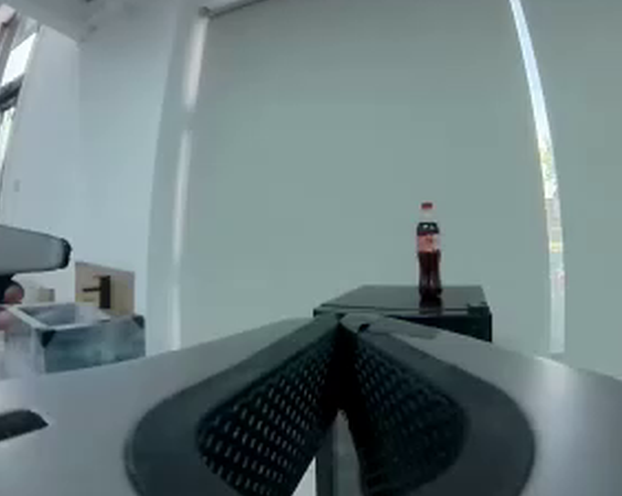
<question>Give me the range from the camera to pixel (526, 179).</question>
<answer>Depth: 1.029 m.</answer>
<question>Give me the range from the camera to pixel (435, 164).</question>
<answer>Depth: 1.160 m.</answer>
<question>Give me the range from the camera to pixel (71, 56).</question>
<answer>Depth: 1.990 m.</answer>
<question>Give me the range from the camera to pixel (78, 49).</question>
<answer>Depth: 1.951 m.</answer>
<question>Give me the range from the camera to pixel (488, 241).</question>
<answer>Depth: 1.103 m.</answer>
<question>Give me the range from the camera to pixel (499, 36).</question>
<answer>Depth: 1.004 m.</answer>
